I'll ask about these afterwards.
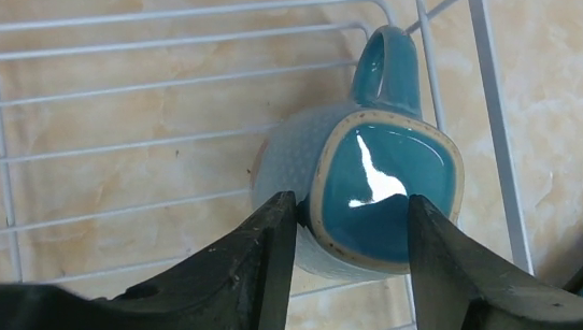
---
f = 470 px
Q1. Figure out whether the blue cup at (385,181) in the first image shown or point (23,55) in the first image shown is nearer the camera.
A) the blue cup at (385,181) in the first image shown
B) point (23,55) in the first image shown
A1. A

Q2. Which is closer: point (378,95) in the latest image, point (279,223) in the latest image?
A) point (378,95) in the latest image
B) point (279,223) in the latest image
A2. B

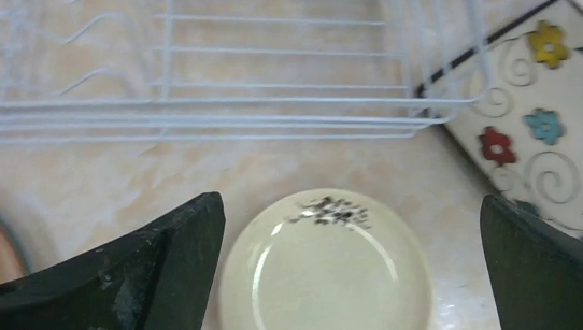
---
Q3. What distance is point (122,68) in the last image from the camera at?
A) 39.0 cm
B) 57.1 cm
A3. A

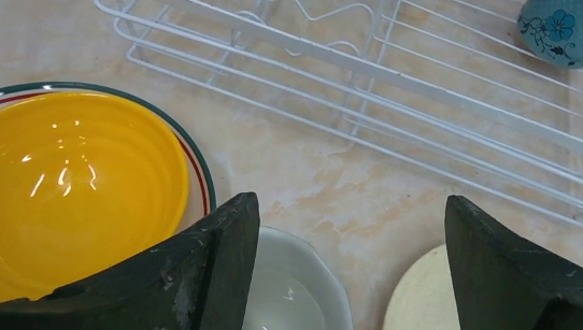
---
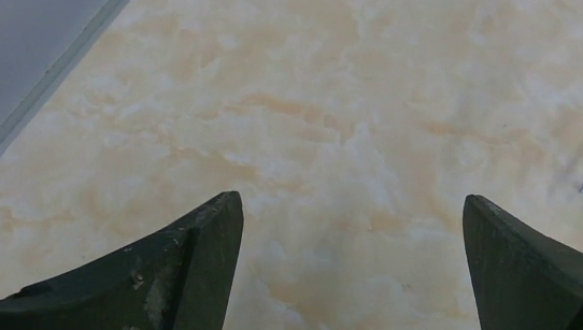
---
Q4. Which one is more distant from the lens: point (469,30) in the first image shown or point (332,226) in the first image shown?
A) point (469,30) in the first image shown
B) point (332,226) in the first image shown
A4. A

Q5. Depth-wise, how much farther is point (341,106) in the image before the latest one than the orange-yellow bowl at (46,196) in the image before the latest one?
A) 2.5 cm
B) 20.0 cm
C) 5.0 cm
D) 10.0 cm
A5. D

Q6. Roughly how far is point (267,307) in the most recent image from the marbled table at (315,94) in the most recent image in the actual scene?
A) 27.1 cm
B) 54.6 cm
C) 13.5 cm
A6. C

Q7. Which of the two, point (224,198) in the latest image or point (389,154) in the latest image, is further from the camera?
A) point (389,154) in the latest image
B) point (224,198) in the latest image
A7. A

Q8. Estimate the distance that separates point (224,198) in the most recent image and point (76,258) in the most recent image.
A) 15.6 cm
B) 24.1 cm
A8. A

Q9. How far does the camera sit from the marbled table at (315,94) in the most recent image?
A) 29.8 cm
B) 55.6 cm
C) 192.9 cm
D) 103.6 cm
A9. A

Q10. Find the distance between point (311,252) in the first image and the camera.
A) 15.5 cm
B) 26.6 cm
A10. A

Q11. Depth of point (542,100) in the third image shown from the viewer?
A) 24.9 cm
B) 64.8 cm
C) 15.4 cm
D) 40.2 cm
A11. D

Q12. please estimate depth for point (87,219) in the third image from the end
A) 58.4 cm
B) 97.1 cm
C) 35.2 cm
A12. C

